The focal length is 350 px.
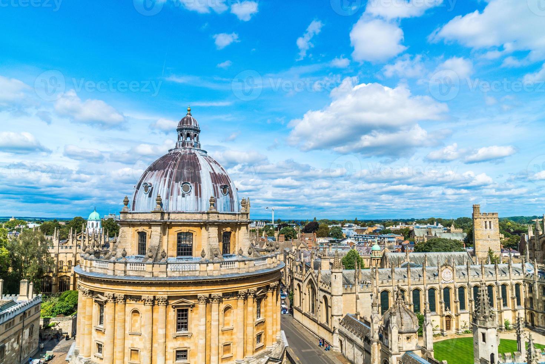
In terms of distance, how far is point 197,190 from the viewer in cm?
3528

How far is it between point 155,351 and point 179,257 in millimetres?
7950

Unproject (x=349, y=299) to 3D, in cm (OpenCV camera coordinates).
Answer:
(1144, 1759, 5297)

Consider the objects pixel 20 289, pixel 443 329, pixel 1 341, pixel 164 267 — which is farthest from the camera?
pixel 443 329

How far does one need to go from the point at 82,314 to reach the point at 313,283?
3618cm

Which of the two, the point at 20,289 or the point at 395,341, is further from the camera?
the point at 20,289

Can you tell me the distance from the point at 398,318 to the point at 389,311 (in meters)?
0.89

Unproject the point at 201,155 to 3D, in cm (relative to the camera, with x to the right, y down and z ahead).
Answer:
(-782, -288, 3906)

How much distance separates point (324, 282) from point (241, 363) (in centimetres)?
2656

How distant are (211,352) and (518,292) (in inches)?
2437

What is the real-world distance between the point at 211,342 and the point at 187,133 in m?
22.2

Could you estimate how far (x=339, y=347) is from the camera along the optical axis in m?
49.8

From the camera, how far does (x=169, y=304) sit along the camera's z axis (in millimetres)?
30328

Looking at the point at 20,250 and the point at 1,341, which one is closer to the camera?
the point at 1,341

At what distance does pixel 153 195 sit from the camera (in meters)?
35.1

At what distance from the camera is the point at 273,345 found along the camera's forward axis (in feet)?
118

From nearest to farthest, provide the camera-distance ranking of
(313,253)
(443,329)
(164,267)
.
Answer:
1. (164,267)
2. (443,329)
3. (313,253)

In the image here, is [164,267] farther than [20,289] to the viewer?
No

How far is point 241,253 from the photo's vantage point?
34.9m

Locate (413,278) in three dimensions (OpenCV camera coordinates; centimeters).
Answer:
(2413, 1639, 6062)

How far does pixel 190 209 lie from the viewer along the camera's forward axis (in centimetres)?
3453

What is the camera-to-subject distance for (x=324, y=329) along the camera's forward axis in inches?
2140

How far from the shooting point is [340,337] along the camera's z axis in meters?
49.4
